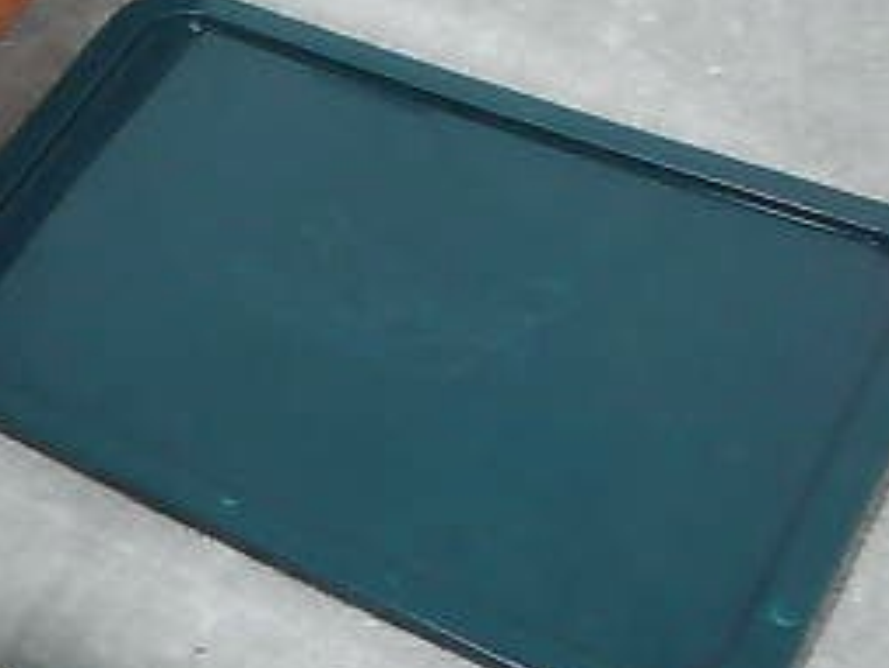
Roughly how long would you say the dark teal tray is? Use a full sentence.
The longest visible dimension of the dark teal tray is 271 millimeters.
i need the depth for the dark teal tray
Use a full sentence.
The camera is separated from the dark teal tray by 422 millimeters.
